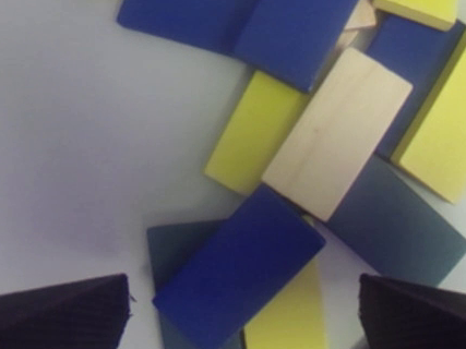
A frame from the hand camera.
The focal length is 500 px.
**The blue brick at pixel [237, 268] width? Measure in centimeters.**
2.1 cm.

